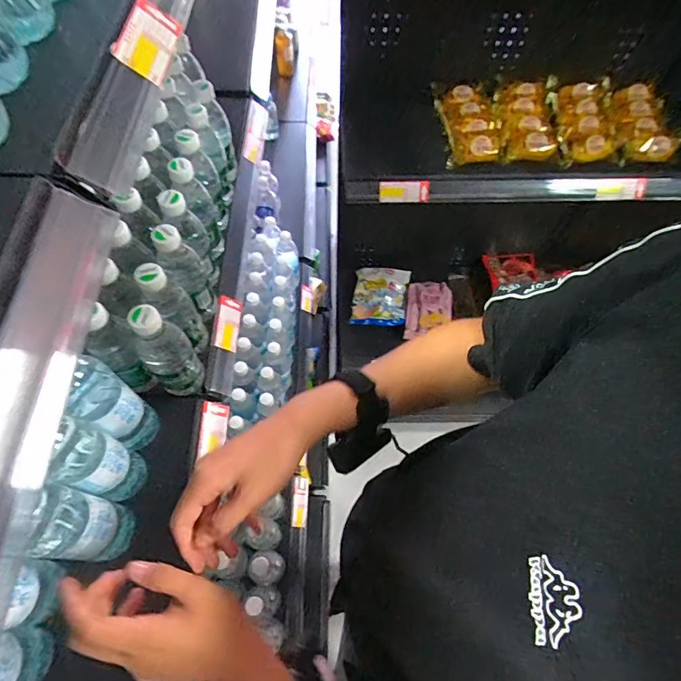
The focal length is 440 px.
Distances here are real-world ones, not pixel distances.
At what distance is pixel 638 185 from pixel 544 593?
33.46 inches

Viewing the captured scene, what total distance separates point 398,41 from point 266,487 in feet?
2.758

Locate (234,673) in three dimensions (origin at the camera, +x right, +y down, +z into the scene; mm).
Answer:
(-85, 267, 350)

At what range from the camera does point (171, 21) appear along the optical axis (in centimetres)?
39.8

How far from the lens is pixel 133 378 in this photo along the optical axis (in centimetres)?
58.1

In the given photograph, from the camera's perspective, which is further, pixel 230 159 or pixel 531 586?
pixel 230 159

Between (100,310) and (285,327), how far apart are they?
62.4cm

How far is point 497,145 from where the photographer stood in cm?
80.2

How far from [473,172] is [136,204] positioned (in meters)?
0.574

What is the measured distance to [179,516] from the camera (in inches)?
14.61

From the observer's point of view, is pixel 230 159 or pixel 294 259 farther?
pixel 294 259

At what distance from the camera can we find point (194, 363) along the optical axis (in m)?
0.599

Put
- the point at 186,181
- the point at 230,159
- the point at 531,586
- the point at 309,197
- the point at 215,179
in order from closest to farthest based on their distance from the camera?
1. the point at 531,586
2. the point at 186,181
3. the point at 215,179
4. the point at 230,159
5. the point at 309,197

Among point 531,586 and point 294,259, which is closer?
point 531,586

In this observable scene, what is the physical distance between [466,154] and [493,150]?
0.056 meters

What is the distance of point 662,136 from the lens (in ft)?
2.683

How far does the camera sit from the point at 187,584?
36.7cm

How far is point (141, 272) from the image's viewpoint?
51.1 cm

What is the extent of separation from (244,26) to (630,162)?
1.112 metres

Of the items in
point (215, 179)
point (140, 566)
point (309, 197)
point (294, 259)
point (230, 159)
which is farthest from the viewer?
point (309, 197)

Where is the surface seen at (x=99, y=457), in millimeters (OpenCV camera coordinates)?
(-249, 121, 452)

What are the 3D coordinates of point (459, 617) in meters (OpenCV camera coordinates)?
(0.134, 0.311, 0.493)

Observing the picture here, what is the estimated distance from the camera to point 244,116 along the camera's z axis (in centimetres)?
93.4
